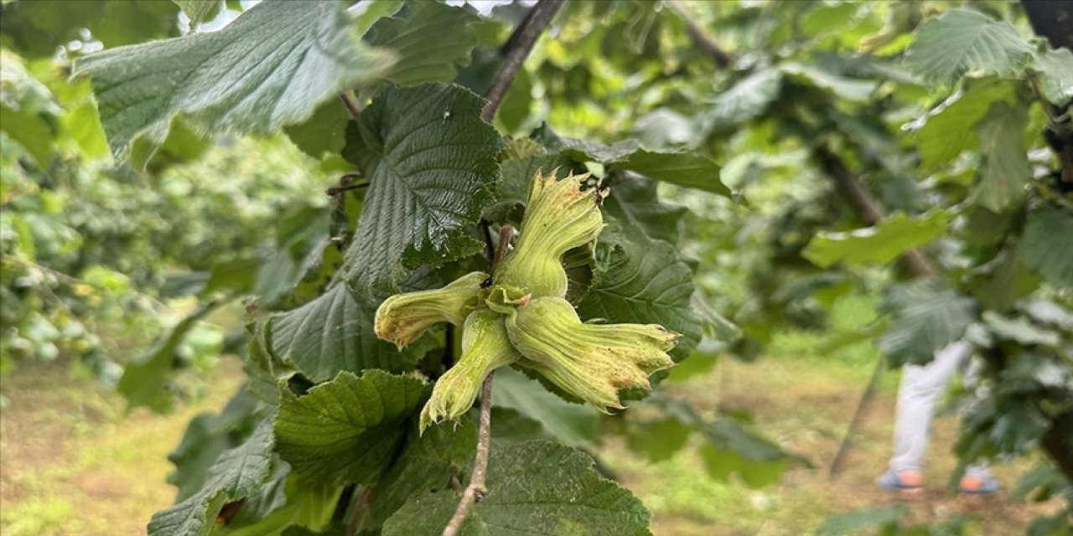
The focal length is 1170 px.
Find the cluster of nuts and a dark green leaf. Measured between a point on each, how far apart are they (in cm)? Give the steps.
Cluster of nuts: pixel (532, 315), depth ≈ 33.2 cm
Dark green leaf: pixel (420, 181), depth ≈ 36.8 cm
Difference across the image ≈ 5.4 cm
Depth difference = 36.8 − 33.2 = 3.6 cm
Total distance = √(difference across the image² + depth difference²) = √(5.4² + 3.6²) = 6.5 cm
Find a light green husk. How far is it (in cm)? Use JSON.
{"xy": [587, 349], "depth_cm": 32.8}
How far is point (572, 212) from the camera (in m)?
0.347
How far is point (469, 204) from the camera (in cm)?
34.7
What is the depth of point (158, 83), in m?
0.331
